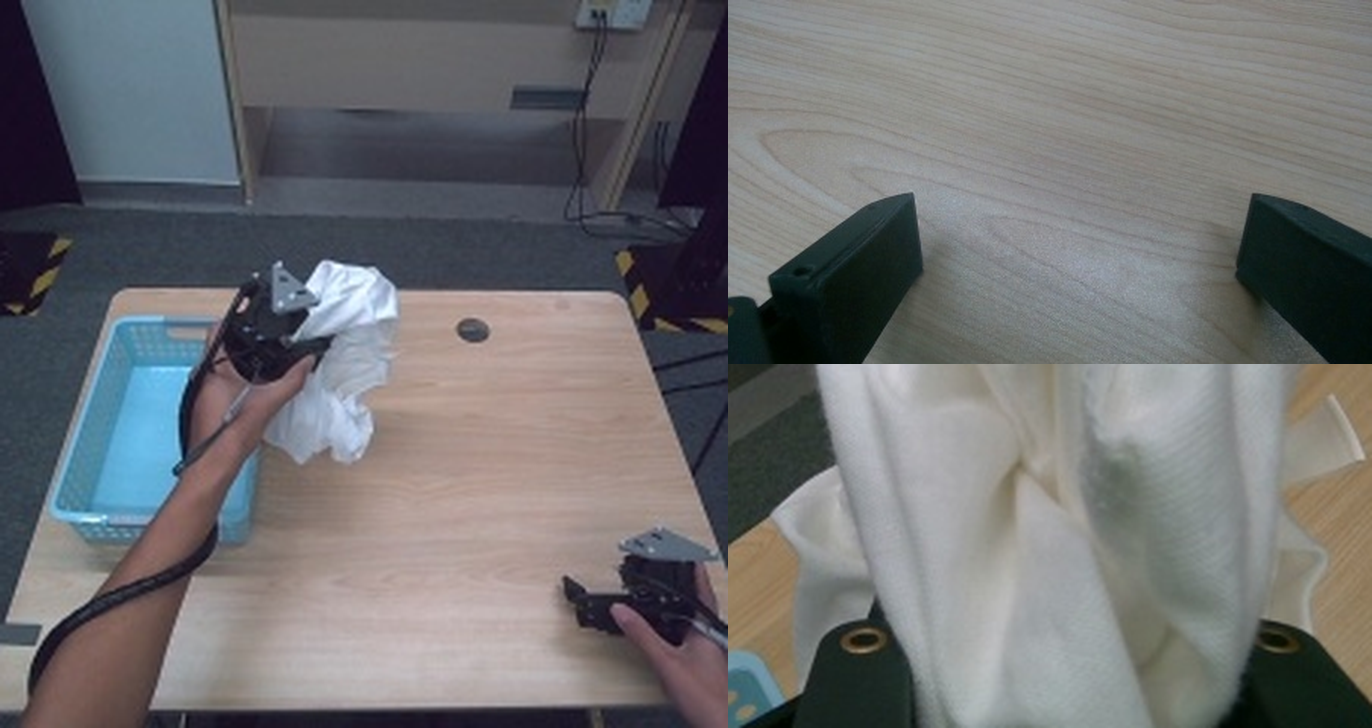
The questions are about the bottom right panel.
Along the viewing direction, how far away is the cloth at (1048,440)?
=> 7.5 cm
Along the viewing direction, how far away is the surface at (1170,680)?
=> 7.1 cm
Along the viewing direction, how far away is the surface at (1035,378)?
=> 7.4 cm
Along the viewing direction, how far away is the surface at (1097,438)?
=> 6.2 cm
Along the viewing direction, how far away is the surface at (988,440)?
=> 7.5 cm
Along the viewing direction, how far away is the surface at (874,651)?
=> 7.2 cm
